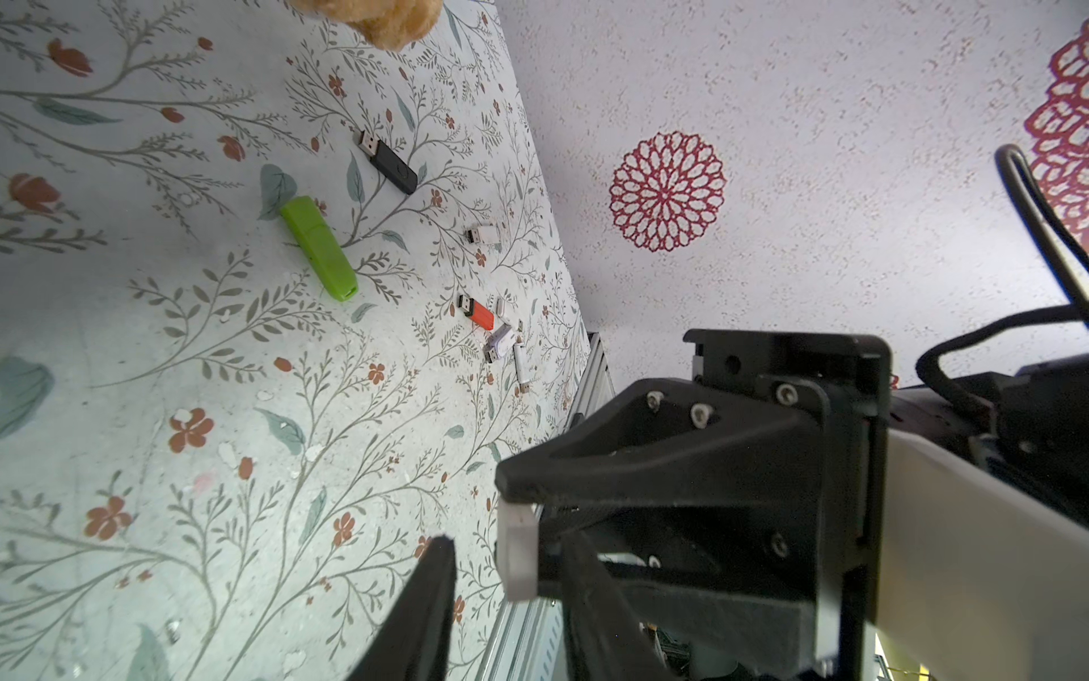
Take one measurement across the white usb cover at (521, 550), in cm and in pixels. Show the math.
Actual size ≈ 1.1 cm
Edge pixels: (496, 550), (537, 550)
Size in pixels = 537 − 496 = 41 px
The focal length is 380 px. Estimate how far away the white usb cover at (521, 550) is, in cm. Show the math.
Depth = focal length × actual size / size in pixels = 380 × 1.1 / 41 = 10.2 cm
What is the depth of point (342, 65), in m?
0.277
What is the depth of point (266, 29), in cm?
22.8
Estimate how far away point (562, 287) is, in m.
0.618
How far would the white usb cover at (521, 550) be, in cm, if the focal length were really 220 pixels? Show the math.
Depth = focal length × actual size / size in pixels = 220 × 1.1 / 41 = 5.9 cm
